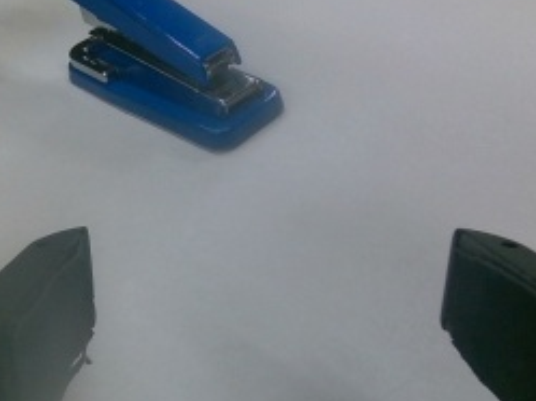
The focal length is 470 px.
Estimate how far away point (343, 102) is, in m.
0.235
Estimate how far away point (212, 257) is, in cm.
17.6
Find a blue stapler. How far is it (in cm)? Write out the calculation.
Location: (153, 61)
Endpoints: (138, 113), (189, 11)
Apparent span = sqrt((189 - 138)**2 + (113 - 11)**2) = 114 px
Real span ~ 5.5 cm
Distance = focal length * real span / apparent span = 470 * 5.5 / 114 = 22.7 cm
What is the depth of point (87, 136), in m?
0.238
